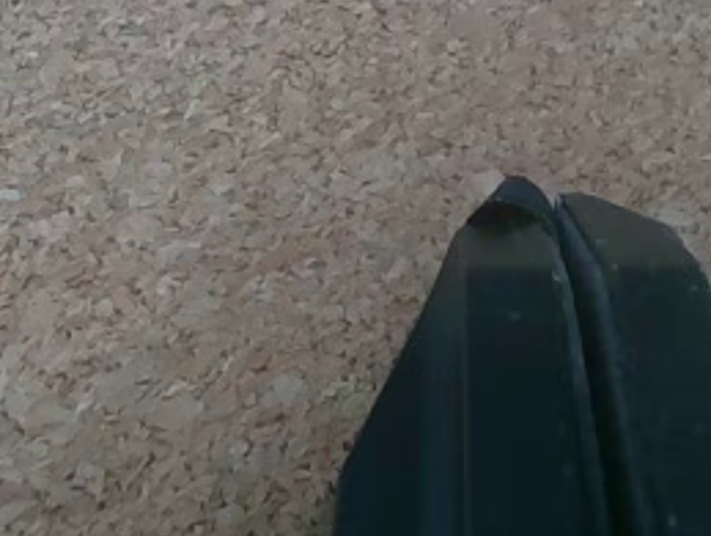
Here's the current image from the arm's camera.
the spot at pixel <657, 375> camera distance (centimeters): 7.0
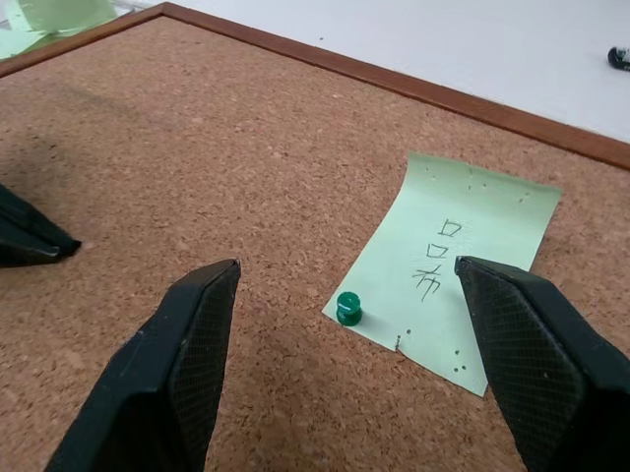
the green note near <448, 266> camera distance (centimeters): 13.1
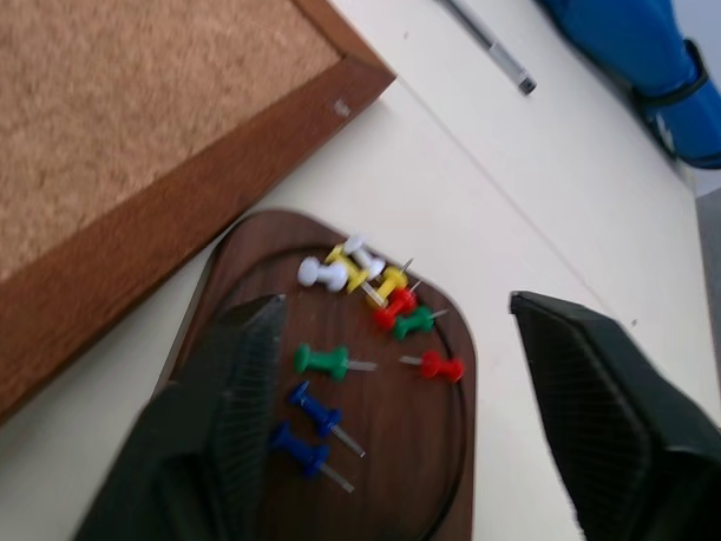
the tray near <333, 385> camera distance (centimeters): 12.4
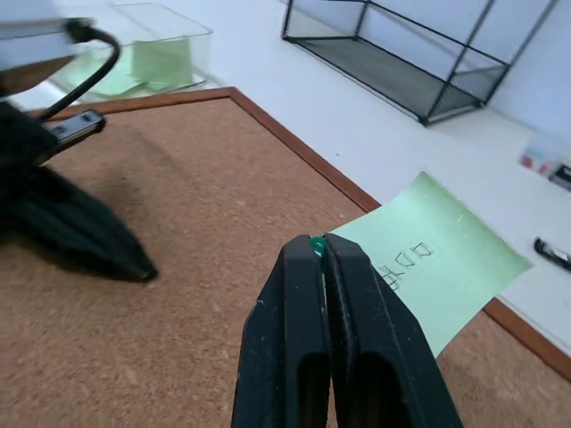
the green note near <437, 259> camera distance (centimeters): 12.6
